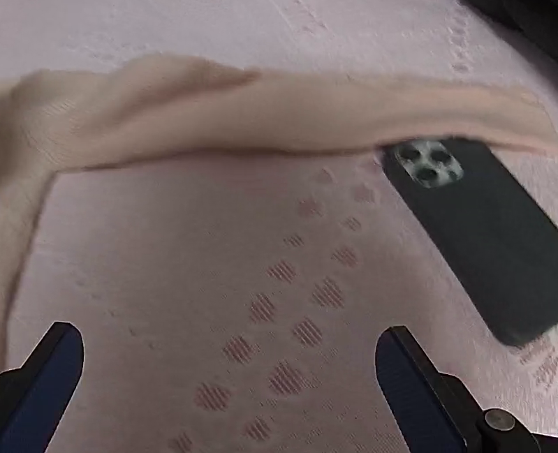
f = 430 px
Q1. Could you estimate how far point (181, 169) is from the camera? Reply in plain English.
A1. I'd estimate 27.6 cm.

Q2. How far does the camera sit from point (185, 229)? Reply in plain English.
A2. Looks like 24.5 cm.

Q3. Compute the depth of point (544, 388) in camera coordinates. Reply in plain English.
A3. I'd say 17.0 cm.

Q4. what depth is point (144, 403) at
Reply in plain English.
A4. Its depth is about 18.2 cm.

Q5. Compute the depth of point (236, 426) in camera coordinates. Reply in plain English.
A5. That's 17.5 cm.

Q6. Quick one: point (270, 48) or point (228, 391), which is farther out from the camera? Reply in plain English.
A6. Point (270, 48), by depth.

